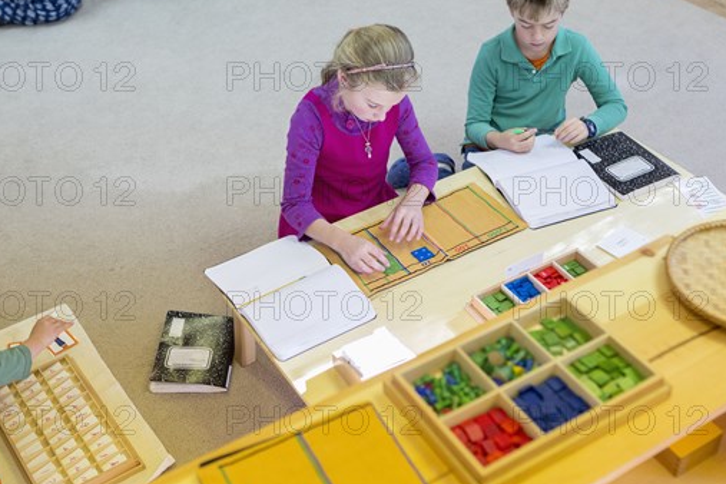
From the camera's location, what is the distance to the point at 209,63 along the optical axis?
4.38m

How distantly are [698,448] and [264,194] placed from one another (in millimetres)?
2193

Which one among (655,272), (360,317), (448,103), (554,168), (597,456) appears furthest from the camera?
(448,103)

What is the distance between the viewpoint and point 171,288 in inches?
125

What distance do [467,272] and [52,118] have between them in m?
2.39

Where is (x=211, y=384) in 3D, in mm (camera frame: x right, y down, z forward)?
(-444, 416, 2749)

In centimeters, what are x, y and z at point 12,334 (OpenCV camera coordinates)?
(-93, 25, 250)

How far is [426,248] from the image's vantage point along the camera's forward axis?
2.42 metres

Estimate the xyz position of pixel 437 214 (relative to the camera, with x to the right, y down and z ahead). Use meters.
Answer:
(0.20, -0.08, 2.54)

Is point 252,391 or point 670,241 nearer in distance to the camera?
point 670,241

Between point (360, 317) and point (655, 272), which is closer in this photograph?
point (655, 272)

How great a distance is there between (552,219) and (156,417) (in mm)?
1275

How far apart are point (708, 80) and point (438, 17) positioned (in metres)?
1.33

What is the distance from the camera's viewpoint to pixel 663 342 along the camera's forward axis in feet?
4.95

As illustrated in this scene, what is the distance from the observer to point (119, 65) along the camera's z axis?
14.3 feet

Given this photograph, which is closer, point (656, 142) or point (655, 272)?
point (655, 272)

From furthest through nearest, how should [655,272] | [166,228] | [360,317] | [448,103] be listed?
[448,103], [166,228], [360,317], [655,272]

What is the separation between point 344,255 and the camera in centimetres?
237

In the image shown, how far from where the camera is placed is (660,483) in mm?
1775

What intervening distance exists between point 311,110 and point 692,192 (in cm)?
106

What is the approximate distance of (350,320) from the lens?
2.23 m

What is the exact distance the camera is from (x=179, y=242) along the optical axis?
3.38m

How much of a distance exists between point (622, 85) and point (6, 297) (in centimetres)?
268
